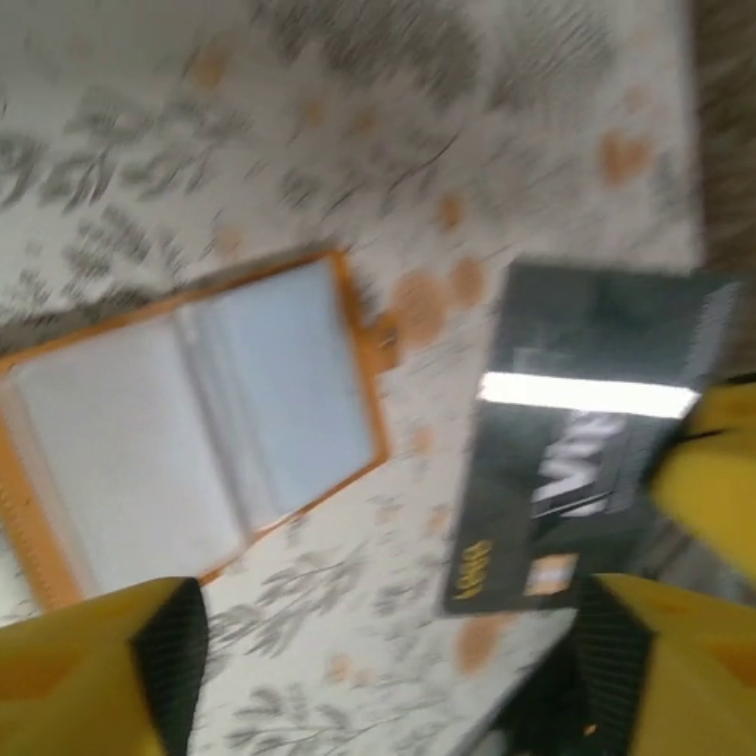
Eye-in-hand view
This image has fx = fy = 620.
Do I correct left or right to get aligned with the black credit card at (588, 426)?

Right.

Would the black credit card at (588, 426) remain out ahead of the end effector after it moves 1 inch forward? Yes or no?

Yes.

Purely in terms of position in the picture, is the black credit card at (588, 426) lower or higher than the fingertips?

Higher.

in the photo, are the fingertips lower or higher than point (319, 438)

Lower.

